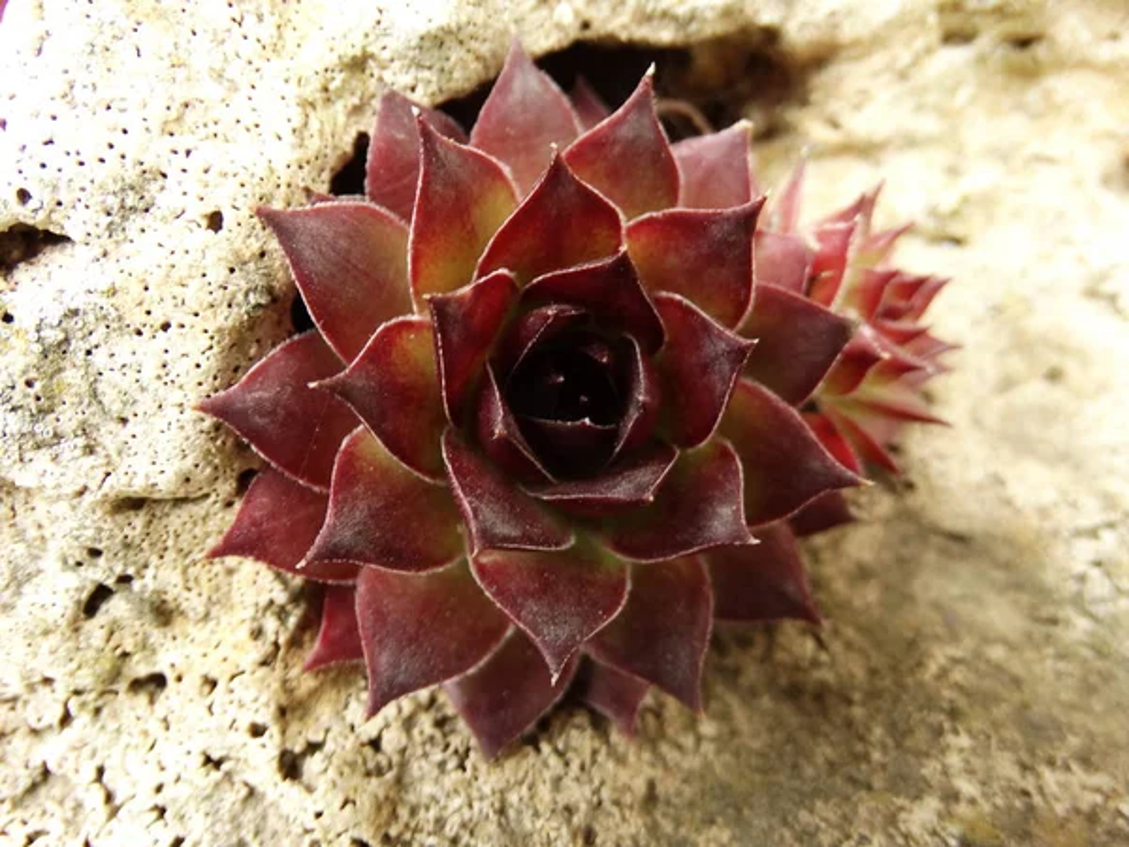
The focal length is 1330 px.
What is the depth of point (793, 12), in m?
0.194
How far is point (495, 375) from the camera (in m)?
0.155
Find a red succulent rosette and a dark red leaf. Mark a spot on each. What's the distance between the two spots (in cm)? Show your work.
Red succulent rosette: at (540, 407), depth ≈ 15.7 cm
Dark red leaf: at (454, 213), depth ≈ 15.4 cm
Offset in the image plane ≈ 2.5 cm
Depth offset = 15.7 − 15.4 = 0.3 cm
Total distance = √(offset in the image plane² + depth offset²) = √(2.5² + 0.3²) = 2.5 cm
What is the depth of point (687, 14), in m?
0.190
